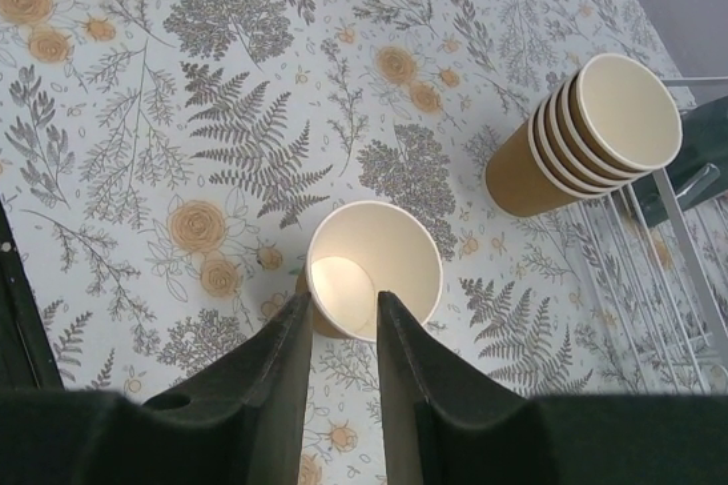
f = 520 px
How far ahead along the tool axis is the paper cup at (623, 105) from the TCP?
approx. 21.8 centimetres
Does the paper cup at (623, 105) appear on the left or right relative to the tool tip?
right
